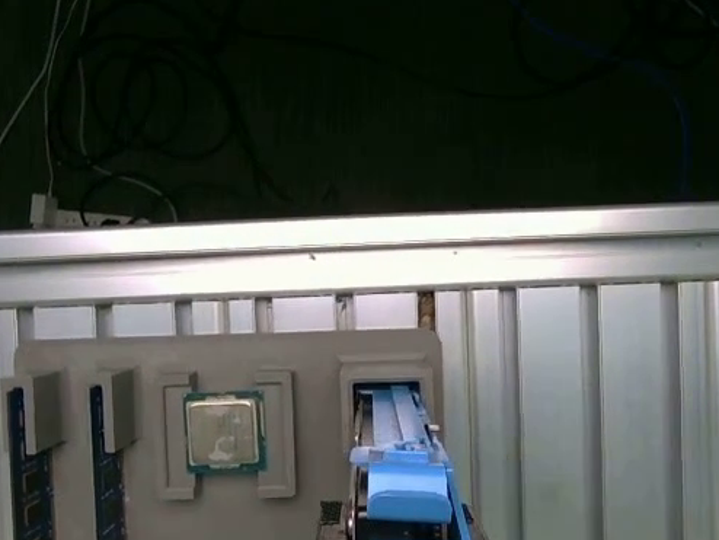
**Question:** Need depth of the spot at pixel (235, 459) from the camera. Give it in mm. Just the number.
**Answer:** 263

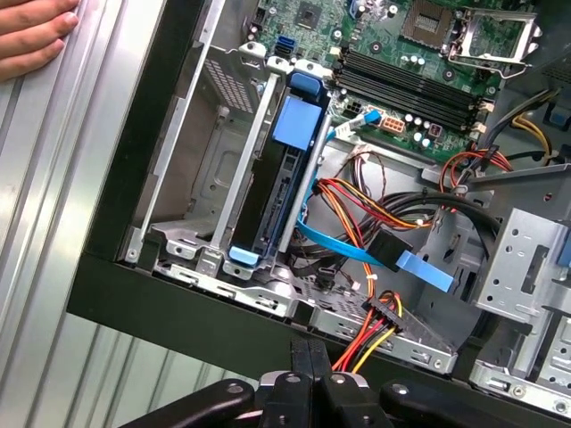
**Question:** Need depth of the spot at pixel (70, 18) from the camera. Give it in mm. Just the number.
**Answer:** 349

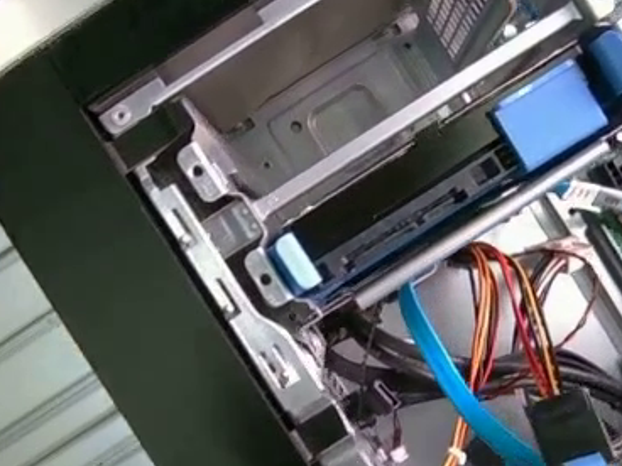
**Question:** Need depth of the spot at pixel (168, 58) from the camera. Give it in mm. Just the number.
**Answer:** 180

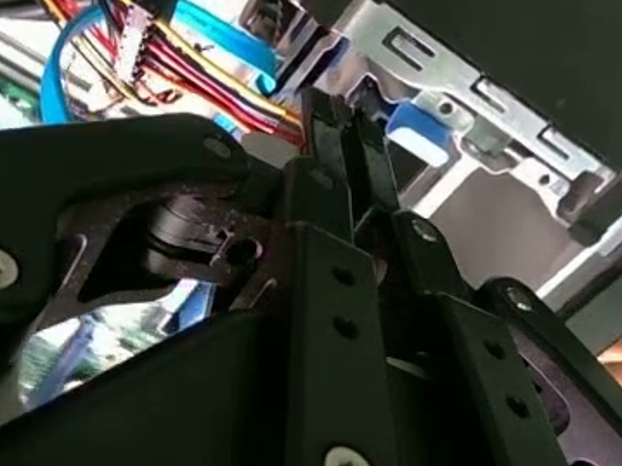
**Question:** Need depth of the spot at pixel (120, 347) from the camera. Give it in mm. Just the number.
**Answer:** 406

